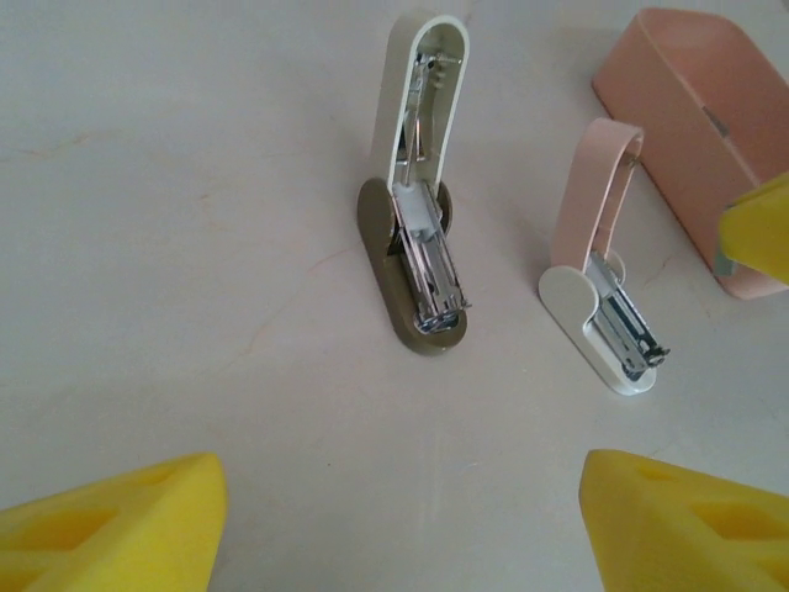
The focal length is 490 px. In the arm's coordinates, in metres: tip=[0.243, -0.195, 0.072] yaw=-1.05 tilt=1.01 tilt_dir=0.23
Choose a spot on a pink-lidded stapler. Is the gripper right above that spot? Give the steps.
Pink-lidded stapler: at (582, 292)
Where the gripper would land: (319, 503)
Offset right in the image ≈ 0.094 m
Offset up in the image ≈ 0.077 m
Image right, in the arm's axes = (cos(yaw), sin(yaw)) = (cos(-1.05), sin(-1.05)) = (0.498, -0.867)
Image up, in the arm's axes = (-sin(yaw), cos(yaw)) = (0.867, 0.498)
Move = offset right × image right + offset up × image up = 0.094 × (0.498, -0.867) + 0.077 × (0.867, 0.498) = (0.114, -0.043) m
Target = tip + move = (0.243, -0.195) + (0.114, -0.043) = (0.357, -0.238) m
Distance to move = √(0.114² + (-0.043)²) = 0.122 m
Lined up (within 0.02 m)? 0.122 ≥ 0.02, so no
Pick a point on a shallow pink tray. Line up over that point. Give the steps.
Shallow pink tray: at (719, 157)
Where the gripper would land: (319, 503)
Offset right in the image ≈ 0.187 m
Offset up in the image ≈ 0.166 m
Image right, in the arm's axes = (cos(yaw), sin(yaw)) = (cos(-1.05), sin(-1.05)) = (0.498, -0.867)
Image up, in the arm's axes = (-sin(yaw), cos(yaw)) = (0.867, 0.498)
Move = offset right × image right + offset up × image up = 0.187 × (0.498, -0.867) + 0.166 × (0.867, 0.498) = (0.237, -0.079) m
Target = tip + move = (0.243, -0.195) + (0.237, -0.079) = (0.480, -0.274) m
Distance to move = √(0.237² + (-0.079)²) = 0.250 m
Lined up before the move (within 0.02 m)? 0.250 ≥ 0.02, so no
